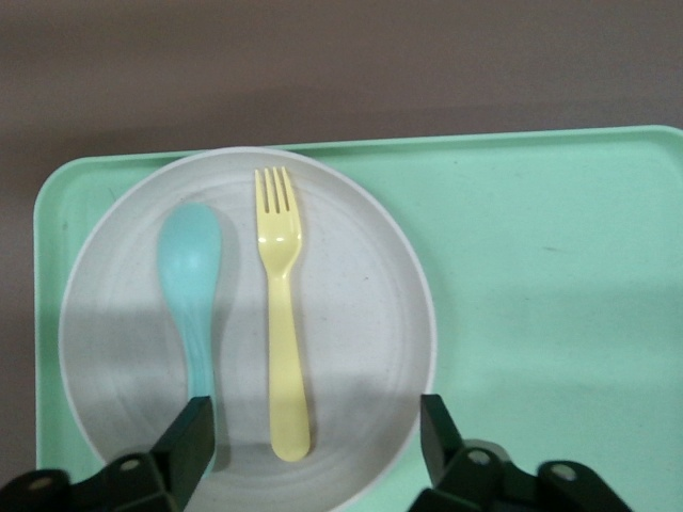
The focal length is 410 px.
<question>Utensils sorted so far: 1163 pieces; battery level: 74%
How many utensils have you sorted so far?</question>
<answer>1163 pieces</answer>
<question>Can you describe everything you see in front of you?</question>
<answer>A light grey plate holds a blue spoon and a pale yellow fork lying side by side. The plate rests on a mint green tray, which sits on a plain brownish surface. Two black gripper fingers reach in from the bottom of the view.</answer>
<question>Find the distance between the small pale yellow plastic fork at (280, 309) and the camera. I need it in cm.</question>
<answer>22.3 centimeters.</answer>
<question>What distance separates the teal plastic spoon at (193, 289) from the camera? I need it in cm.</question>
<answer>21.4 centimeters.</answer>
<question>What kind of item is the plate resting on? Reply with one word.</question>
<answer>Tray</answer>
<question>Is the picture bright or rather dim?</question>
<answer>The picture is rather dim, with soft shadows across the plate.</answer>
